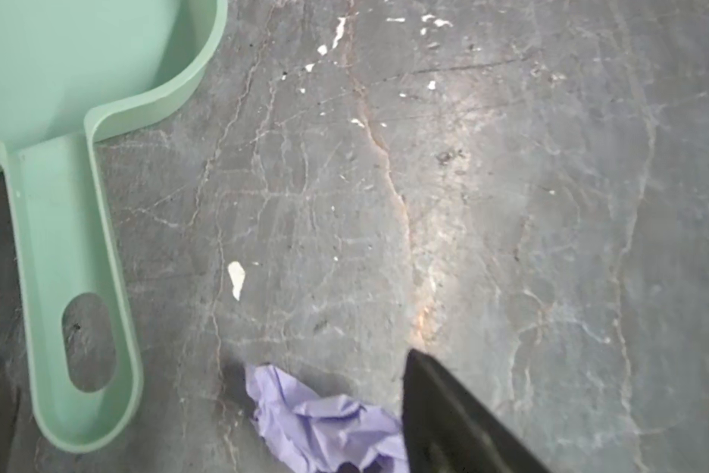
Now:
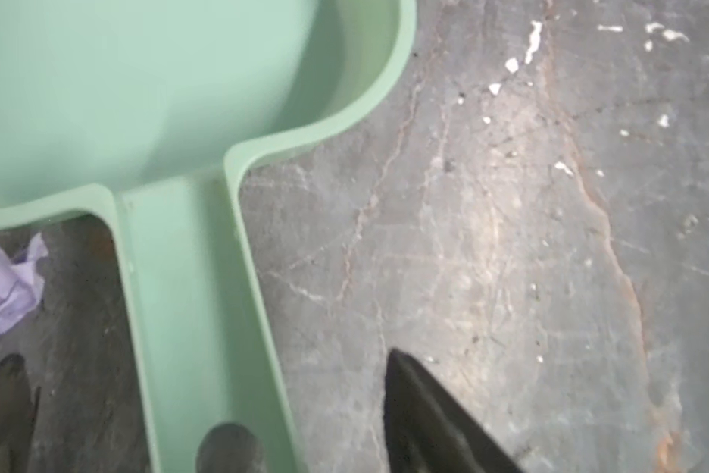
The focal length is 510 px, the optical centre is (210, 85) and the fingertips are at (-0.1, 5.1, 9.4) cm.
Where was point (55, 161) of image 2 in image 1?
out of view
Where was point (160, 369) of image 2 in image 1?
[38, 262]
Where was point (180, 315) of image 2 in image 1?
[56, 228]
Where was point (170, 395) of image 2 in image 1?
[44, 278]
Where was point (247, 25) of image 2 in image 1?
[123, 26]
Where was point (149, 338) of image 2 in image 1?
[31, 243]
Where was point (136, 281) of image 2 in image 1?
[22, 205]
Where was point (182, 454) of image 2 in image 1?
[50, 317]
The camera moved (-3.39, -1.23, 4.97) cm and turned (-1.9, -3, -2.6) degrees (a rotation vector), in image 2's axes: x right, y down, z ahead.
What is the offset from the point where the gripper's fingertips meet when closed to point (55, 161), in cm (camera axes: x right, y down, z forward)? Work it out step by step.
Same point in image 1: out of view, so can't triangulate
Estimated depth ≈ 14.3 cm
Right of the camera = (x − centre x) × depth ÷ focal length = (55 − 210) × 14.3 ÷ 510 = -4.3 cm
Down from the camera = (y − centre y) × depth ÷ focal length = (161 − 85) × 14.3 ÷ 510 = 2.1 cm
Offset = (right, down, depth) − fingertips = (-4.3, 2.1, 14.3) − (-0.1, 5.1, 9.4) = (-4.2, -3.0, 4.9) cm
Between the fingers? no
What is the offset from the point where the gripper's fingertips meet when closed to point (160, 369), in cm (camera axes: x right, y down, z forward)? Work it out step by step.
Same point in image 1: (38, 262)
Lens distortion: small
Corrected for the turn = (38, 262) rotated by (1.9, 3, 2.6) degrees = (62, 233)
Shift in y = 233 − 369 = -136 px
Pixels from centre = 233 − 85 = 148 px
Depth = (focal length × move down − pixels from centre × move ahead) ÷ shift = (510 × (-1.23) − 148 × 4.97) ÷ (-136) = (-627.3 − 735.56) ÷ (-136) = -1362.86 ÷ (-136) = 10.0 cm
Right of the camera ≈ -1.0 cm
Down from the camera ≈ 5.2 cm
Offset = (right, down, depth) − fingertips = (-1.0, 5.2, 10.0) − (-0.1, 5.1, 9.4) = (-0.9, 0.1, 0.6) cm
Between the fingers? yes
